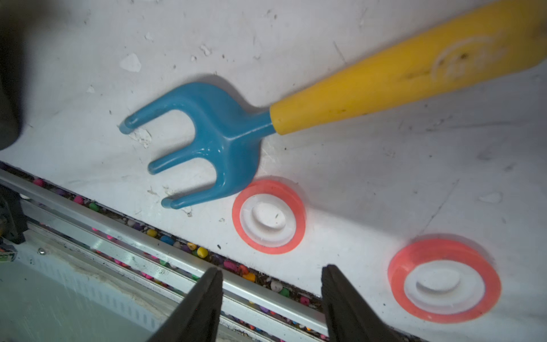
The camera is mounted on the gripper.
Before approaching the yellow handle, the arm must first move 0.074 metres right and 0.094 metres up.
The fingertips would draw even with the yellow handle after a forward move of 0.012 metres.
